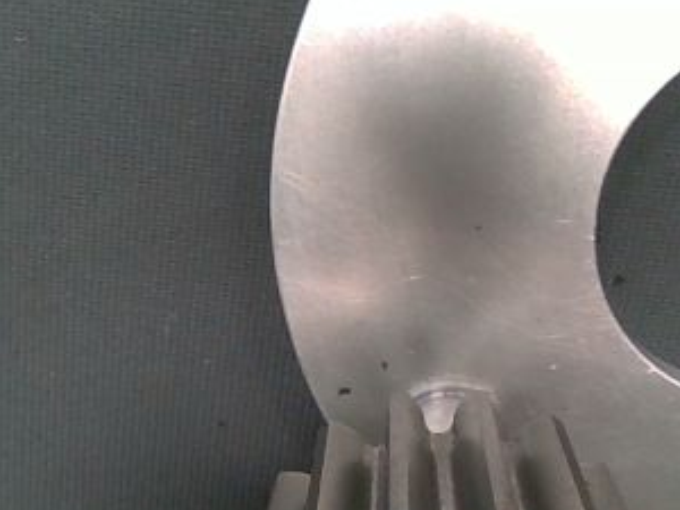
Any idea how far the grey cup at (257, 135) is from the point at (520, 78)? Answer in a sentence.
I can't tell, because I don't see any grey cup.
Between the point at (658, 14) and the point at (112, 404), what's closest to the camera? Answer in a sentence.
Of the two, the point at (658, 14) and the point at (112, 404), the one nearest the camera is the point at (658, 14).
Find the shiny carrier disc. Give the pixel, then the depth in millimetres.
(470, 150), 114 millimetres
